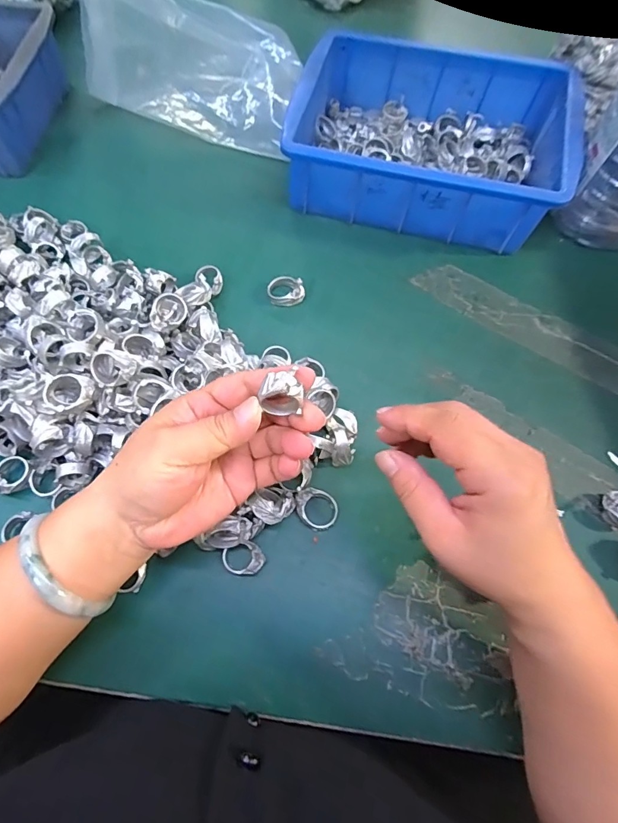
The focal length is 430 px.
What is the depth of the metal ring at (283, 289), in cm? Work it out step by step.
Endpoints: (266, 290), (305, 290)
Real size ≈ 3.5 cm
Apparent size = 305 − 266 = 39 px
Depth = focal length × real size / apparent size = 430 × 3.5 / 39 = 38.6 cm
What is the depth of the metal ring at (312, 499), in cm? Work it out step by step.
Endpoints: (316, 488), (317, 531)
Real size ≈ 3.1 cm
Apparent size = √((317 − 316)² + (531 − 488)²) = 43 px
Depth = focal length × real size / apparent size = 430 × 3.1 / 43 = 31.0 cm
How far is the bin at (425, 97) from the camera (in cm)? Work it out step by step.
Endpoints: (283, 123), (582, 166)
Real size ≈ 28.9 cm
Apparent size = √((582 − 283)² + (166 − 123)²) = 302 px
Depth = focal length × real size / apparent size = 430 × 28.9 / 302 = 41.1 cm
